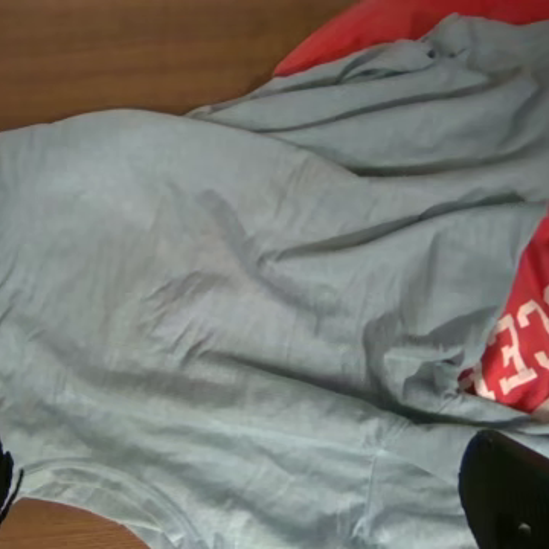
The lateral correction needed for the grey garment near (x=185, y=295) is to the left.
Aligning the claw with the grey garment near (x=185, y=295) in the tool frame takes 4.1 cm left and 11.1 cm down.
